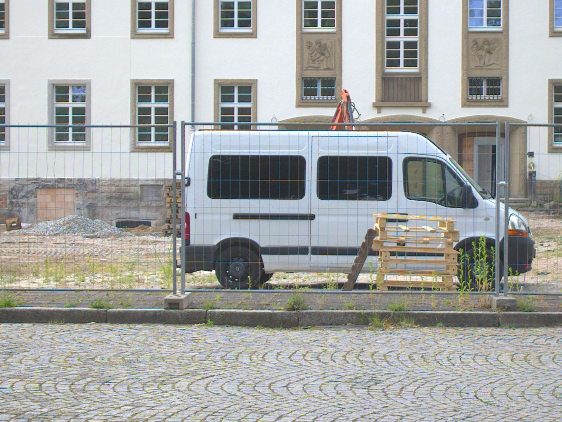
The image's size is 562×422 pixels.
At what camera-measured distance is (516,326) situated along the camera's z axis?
14.6 meters

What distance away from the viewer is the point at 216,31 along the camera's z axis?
49.5m

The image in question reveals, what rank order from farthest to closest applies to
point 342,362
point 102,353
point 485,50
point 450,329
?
point 485,50 → point 450,329 → point 102,353 → point 342,362

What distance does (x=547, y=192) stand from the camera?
158 ft

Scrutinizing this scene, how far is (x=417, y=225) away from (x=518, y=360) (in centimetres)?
927

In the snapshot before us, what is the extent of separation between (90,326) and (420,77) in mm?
35268

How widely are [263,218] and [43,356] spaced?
374 inches

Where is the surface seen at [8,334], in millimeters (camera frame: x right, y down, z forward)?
(-2581, 1166, 13349)

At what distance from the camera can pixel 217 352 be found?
11925 millimetres

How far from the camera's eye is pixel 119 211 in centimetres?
5009

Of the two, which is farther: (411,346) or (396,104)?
(396,104)

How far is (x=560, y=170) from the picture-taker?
48.4m

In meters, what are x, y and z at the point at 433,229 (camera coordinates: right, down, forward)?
(1.99, 0.24, 18.25)

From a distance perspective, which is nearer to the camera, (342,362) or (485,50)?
(342,362)

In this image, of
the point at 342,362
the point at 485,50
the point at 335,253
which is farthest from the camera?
the point at 485,50

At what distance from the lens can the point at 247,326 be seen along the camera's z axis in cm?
1491

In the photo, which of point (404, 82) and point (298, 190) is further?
point (404, 82)

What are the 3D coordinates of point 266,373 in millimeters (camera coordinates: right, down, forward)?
(-104, 1195, 10380)

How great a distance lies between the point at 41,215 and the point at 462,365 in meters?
40.4

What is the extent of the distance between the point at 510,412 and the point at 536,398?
0.54 m

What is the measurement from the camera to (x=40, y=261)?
1134 inches

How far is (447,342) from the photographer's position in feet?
42.9

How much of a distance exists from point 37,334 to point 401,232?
18.6 ft
